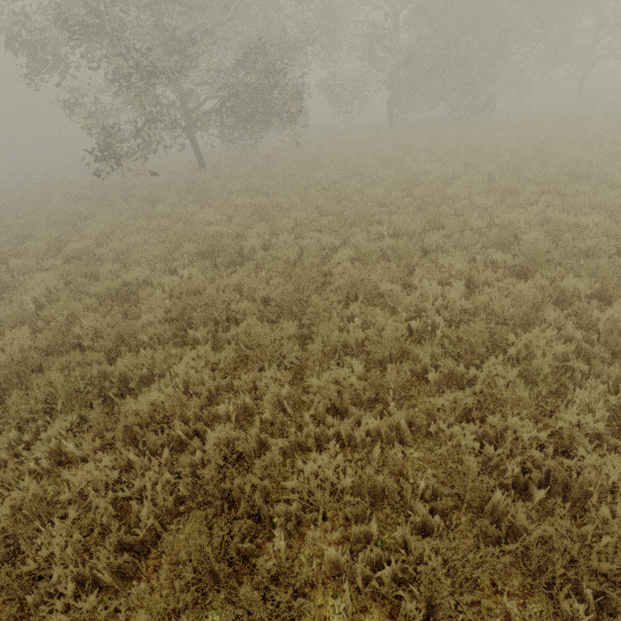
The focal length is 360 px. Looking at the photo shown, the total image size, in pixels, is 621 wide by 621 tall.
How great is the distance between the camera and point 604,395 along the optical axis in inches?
148

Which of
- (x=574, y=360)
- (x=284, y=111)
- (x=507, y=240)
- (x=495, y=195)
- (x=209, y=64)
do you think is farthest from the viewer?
(x=284, y=111)

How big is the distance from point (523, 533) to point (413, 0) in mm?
23208

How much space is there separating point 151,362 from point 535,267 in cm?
631

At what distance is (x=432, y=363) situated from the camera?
466cm

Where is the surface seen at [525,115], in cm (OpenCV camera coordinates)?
(1317, -1195, 2149)

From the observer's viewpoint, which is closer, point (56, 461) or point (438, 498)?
point (438, 498)

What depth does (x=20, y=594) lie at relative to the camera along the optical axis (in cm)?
316

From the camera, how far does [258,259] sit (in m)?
8.15

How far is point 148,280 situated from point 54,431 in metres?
4.33

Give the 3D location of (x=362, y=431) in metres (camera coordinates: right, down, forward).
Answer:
(0.55, 1.27, 3.85)

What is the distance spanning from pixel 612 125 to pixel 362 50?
1316 centimetres

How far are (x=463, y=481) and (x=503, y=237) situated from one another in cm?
505

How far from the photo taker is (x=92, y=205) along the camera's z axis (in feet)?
49.4

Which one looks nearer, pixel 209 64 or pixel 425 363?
pixel 425 363

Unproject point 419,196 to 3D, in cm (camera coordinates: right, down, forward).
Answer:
(321, -335, 1042)

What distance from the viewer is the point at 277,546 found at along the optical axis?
3021mm

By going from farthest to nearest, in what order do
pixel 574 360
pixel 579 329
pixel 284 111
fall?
pixel 284 111 > pixel 579 329 > pixel 574 360

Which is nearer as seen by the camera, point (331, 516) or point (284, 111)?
point (331, 516)

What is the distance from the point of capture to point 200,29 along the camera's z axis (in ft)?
45.5

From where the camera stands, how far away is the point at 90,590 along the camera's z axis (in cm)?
317

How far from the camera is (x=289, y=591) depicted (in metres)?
2.69

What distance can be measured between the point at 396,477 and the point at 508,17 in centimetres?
2567
